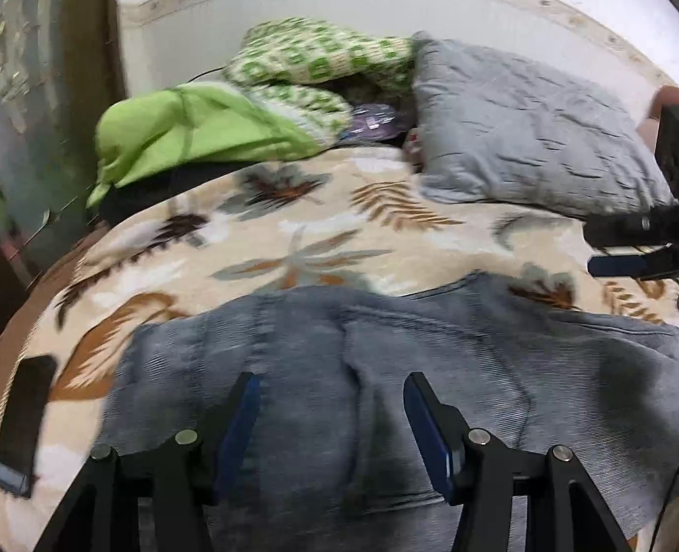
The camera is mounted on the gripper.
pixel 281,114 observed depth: 40.1 cm
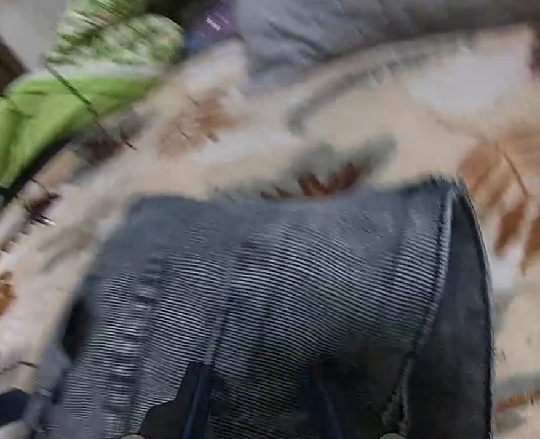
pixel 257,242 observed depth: 13.6 cm
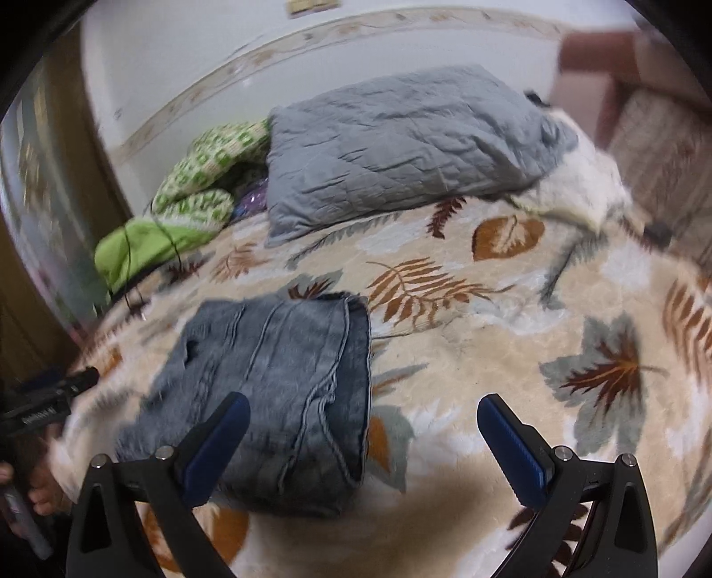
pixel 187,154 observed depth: 73.4 cm
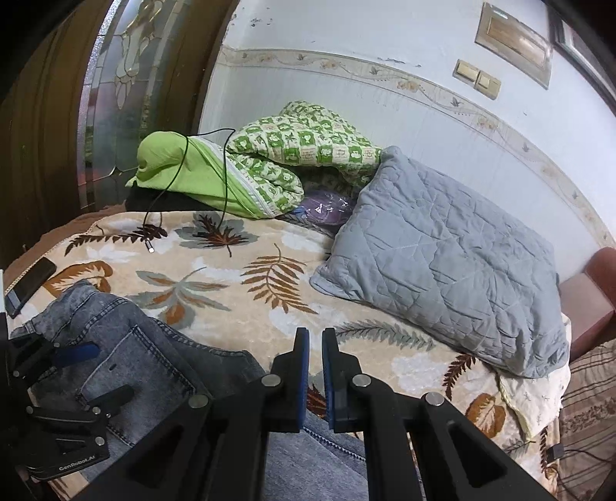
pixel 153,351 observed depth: 19.7 cm
